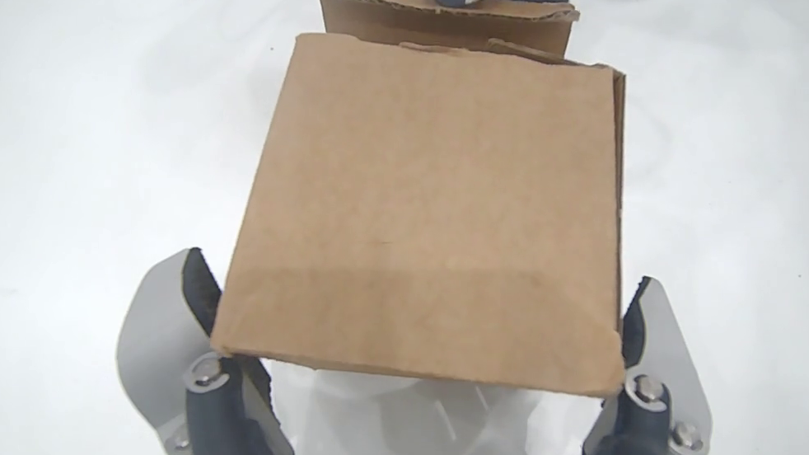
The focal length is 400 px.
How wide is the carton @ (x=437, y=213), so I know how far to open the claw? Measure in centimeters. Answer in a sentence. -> For the carton @ (x=437, y=213), the width is 8.1 cm.
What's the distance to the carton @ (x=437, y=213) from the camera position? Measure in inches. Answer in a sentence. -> The carton @ (x=437, y=213) lies at roughly 3.3 in from the camera.
